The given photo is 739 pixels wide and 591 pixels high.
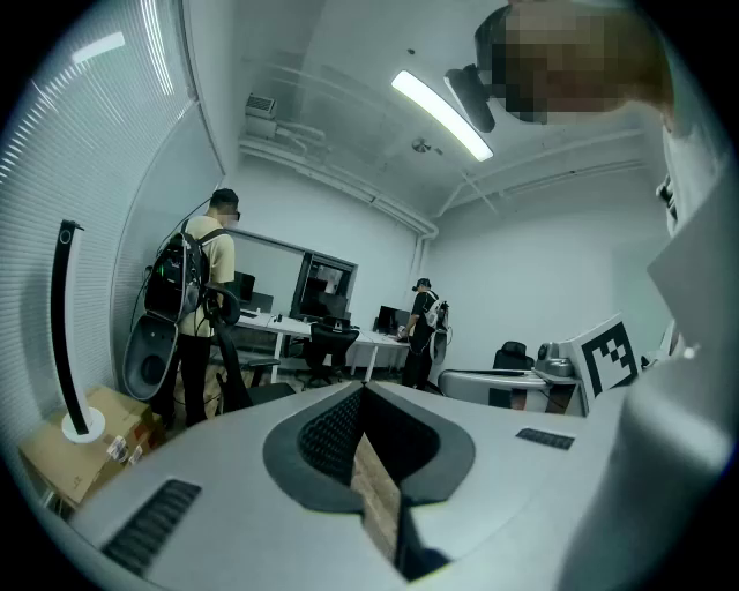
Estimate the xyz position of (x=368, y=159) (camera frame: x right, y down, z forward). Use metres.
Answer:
(0.040, -2.213, 2.406)

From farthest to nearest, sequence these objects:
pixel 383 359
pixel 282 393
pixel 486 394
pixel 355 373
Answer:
pixel 383 359
pixel 355 373
pixel 282 393
pixel 486 394

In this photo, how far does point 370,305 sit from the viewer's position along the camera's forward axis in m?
2.885

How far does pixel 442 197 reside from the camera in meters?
2.957

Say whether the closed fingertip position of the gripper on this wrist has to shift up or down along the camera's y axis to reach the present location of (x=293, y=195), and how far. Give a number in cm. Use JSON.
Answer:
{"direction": "up", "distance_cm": 151.5}

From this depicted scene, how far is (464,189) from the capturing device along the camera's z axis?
2576 millimetres

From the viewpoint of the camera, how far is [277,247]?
2332mm

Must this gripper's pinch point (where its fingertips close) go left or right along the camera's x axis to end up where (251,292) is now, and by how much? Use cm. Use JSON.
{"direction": "left", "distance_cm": 142.2}

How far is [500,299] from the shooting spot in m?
2.045

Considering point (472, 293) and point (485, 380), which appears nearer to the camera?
point (485, 380)

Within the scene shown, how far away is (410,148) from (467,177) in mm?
972

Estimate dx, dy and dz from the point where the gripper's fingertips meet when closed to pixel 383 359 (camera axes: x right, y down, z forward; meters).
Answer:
(0.312, 1.127, 2.956)

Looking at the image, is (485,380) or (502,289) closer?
(485,380)

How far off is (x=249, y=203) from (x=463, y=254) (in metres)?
3.377

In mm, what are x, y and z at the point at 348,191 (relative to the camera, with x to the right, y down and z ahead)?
(-275, -1571, 2369)

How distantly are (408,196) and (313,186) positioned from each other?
66.56 inches

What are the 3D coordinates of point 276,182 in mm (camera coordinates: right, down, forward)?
(-1298, -1630, 2087)

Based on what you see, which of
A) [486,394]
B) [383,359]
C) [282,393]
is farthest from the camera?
[383,359]

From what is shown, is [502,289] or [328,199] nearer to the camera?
[502,289]

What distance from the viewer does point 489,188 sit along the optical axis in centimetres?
209.6

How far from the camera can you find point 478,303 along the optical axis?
2.320 meters

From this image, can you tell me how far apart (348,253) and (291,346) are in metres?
1.956

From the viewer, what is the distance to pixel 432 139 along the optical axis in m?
1.756

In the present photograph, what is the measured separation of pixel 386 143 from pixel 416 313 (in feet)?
8.262

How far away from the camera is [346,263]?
9.127 feet

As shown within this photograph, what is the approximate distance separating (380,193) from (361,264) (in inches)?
45.71

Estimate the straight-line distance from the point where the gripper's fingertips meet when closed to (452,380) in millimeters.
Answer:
85
